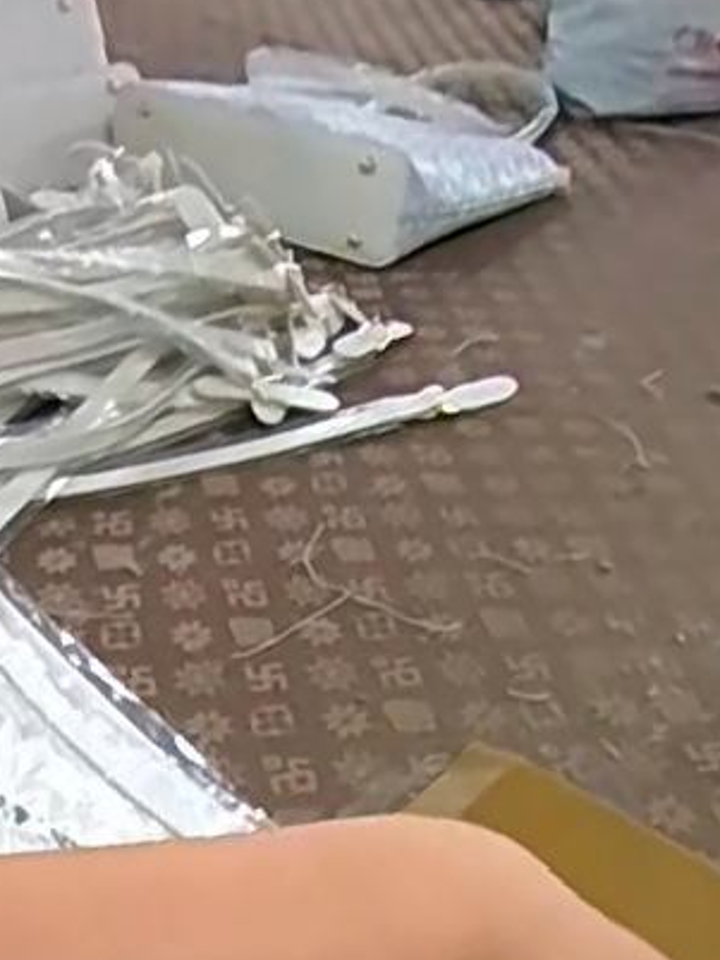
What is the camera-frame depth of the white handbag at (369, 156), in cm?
109.4
